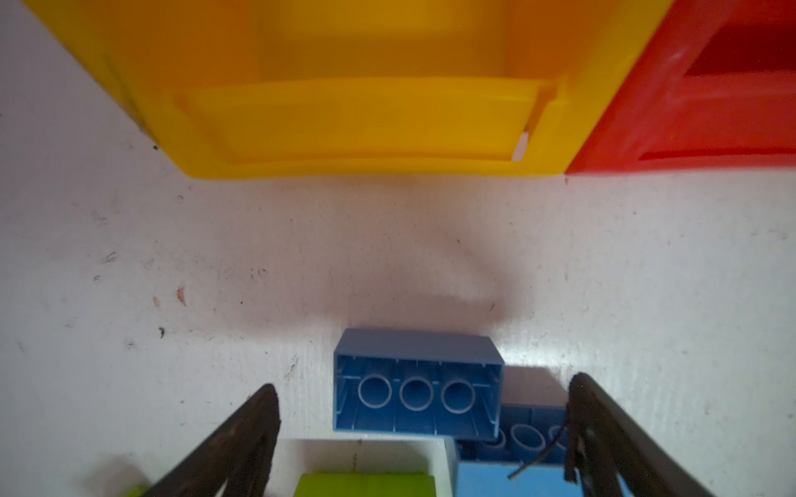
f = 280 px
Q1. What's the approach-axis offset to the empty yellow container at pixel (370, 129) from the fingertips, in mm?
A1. Approximately 22 mm.

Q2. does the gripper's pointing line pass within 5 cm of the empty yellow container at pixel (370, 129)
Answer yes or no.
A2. no

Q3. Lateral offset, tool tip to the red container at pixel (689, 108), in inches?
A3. 2.9 in to the right or so.

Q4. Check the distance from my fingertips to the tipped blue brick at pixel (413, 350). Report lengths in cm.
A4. The tipped blue brick at pixel (413, 350) is 2.0 cm away.

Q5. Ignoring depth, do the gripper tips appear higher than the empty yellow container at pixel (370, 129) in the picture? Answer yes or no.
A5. No.

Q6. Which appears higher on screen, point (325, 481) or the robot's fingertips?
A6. The robot's fingertips are higher in the 2D image.

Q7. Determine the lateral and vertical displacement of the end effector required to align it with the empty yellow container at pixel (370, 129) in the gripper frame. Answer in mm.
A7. In the gripper frame, pointing the fingers straight at the empty yellow container at pixel (370, 129) calls for a shift of 7 mm to the left and 80 mm up.

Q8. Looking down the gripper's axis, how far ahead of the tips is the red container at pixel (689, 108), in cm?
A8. Approximately 1.5 cm.

